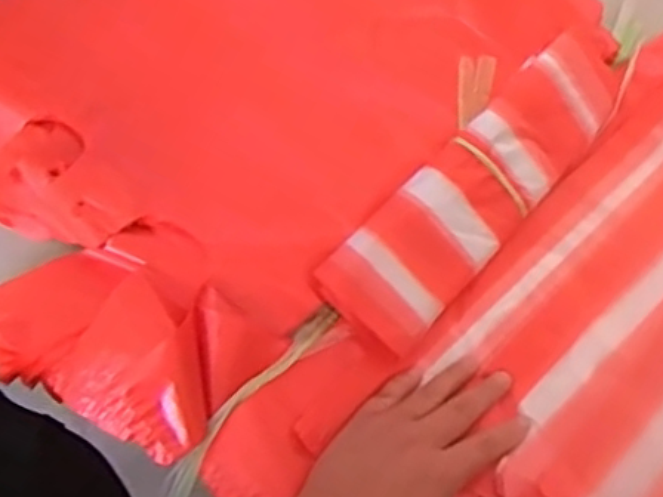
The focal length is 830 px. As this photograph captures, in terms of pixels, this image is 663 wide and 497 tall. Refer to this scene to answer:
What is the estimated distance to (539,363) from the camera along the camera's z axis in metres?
0.604

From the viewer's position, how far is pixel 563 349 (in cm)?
60.7

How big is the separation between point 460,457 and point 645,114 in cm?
34.1

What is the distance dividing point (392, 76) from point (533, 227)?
170 mm

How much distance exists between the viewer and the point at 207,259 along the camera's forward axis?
617 millimetres

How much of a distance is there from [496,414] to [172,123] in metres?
0.329

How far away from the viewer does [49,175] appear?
64.0cm

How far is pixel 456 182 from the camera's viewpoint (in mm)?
620

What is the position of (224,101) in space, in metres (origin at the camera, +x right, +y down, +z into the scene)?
(-0.084, -0.118, 0.665)

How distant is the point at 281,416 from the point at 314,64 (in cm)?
28.5

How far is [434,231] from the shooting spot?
0.610 m

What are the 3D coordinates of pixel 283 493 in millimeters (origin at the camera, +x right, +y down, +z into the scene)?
(-31, 163, 573)

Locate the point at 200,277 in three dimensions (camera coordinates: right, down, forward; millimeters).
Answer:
(-93, 20, 612)

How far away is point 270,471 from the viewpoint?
1.887 ft

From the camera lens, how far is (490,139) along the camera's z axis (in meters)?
0.636

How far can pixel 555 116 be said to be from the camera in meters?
0.655

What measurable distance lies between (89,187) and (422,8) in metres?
0.312

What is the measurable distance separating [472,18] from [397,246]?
0.230 metres
